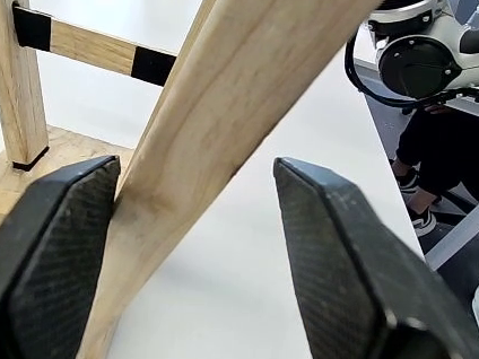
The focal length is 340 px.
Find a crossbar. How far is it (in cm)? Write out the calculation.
Pixel: (86, 49)
Opposite edges: (84, 62), (94, 32)
Size in pixels = sqrt((94 - 84)^2 + (62 - 32)^2) = 32 px
Actual size ≈ 2.1 cm
Depth = focal length * actual size / size in pixels = 340 * 2.1 / 32 = 22.3 cm
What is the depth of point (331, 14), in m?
0.066
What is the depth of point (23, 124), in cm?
24.9
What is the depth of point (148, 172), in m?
0.088
